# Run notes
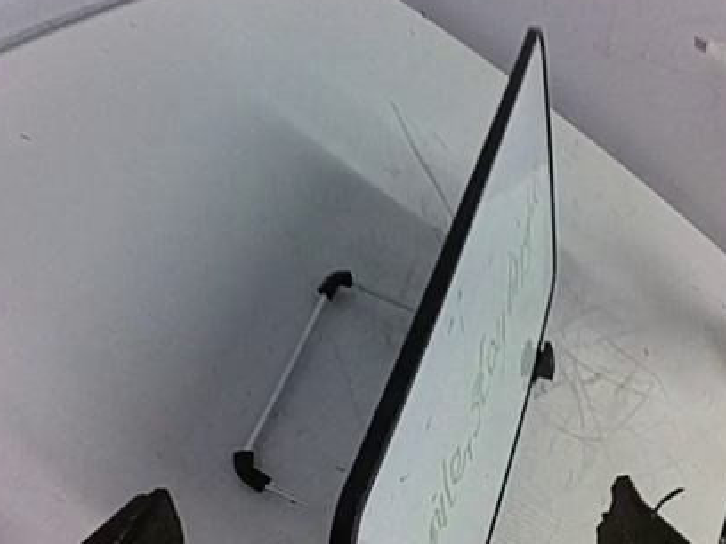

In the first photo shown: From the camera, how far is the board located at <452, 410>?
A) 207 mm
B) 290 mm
A
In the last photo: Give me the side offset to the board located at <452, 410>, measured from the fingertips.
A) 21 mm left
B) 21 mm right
B
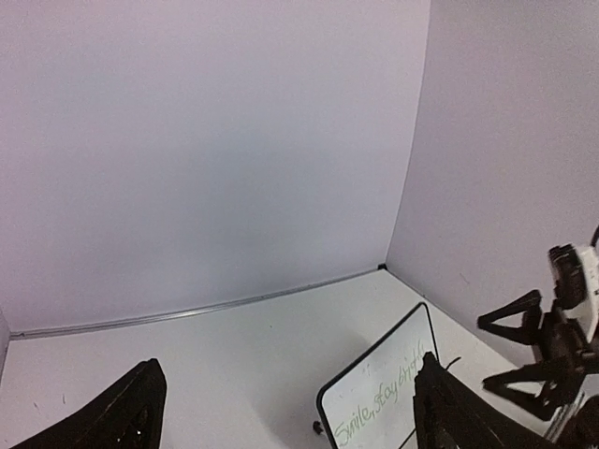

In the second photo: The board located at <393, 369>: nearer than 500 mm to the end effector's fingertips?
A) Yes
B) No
A
